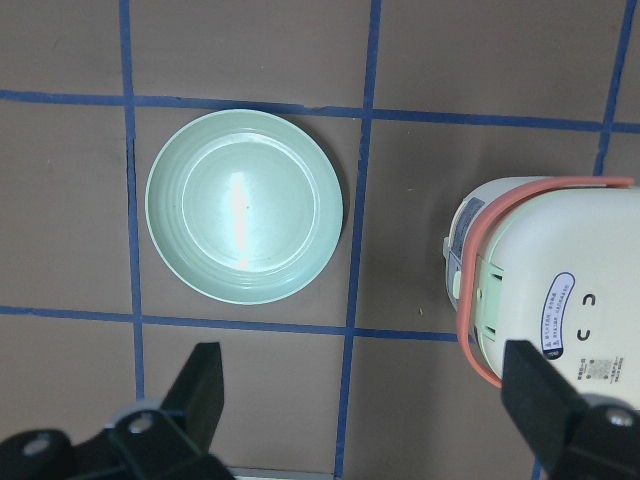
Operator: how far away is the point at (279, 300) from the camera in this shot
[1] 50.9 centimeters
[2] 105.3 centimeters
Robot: [1]
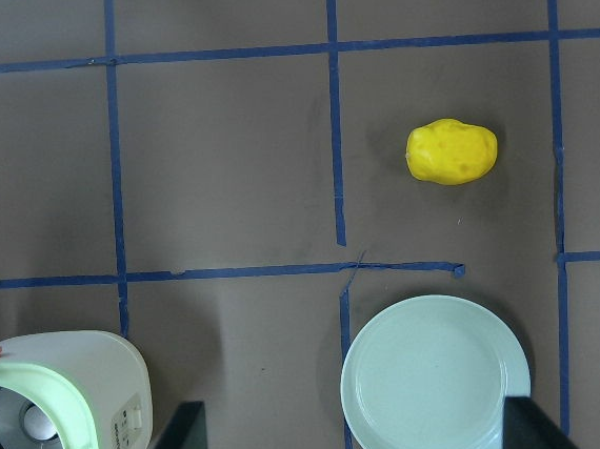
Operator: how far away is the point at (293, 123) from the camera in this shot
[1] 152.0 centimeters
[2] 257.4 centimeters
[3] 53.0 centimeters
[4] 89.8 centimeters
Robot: [3]
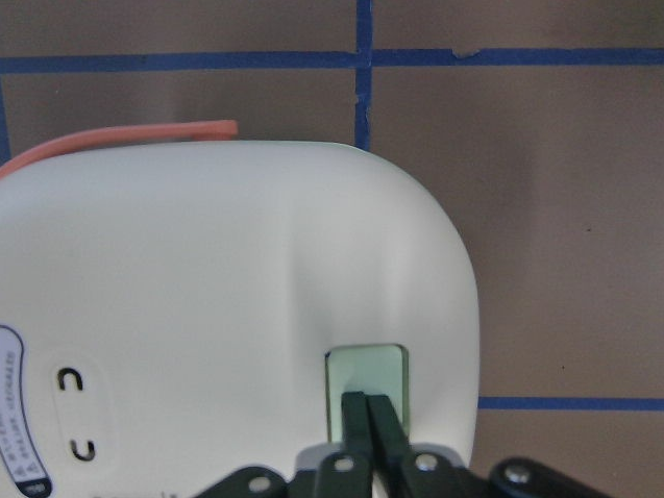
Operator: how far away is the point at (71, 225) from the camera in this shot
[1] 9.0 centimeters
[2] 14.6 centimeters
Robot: [2]
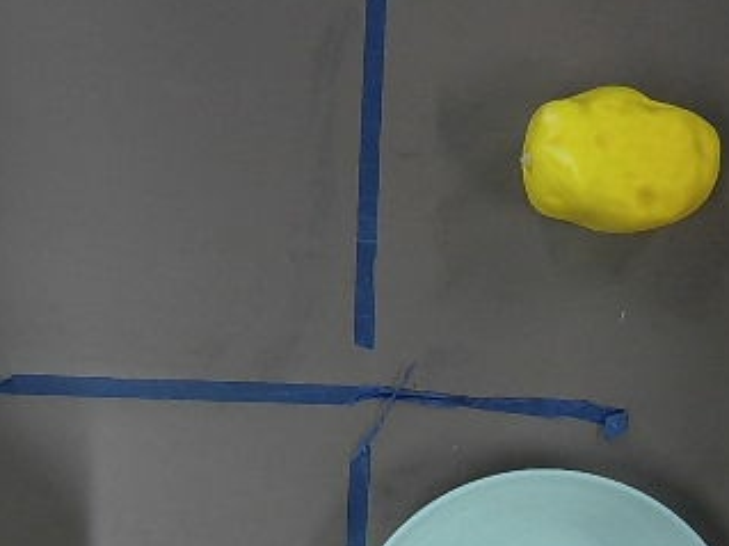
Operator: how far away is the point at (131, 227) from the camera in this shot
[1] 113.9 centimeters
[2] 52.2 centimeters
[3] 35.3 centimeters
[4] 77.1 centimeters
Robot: [2]
